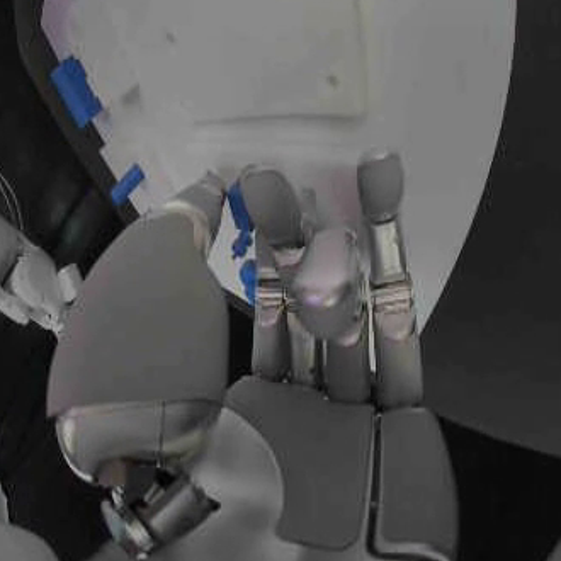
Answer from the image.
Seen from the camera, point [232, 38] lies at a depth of 7 cm.
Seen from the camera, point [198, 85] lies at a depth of 9 cm.
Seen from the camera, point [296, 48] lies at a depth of 6 cm.
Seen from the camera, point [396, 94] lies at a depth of 6 cm.
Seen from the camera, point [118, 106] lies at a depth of 15 cm.
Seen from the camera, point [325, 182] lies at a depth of 10 cm.
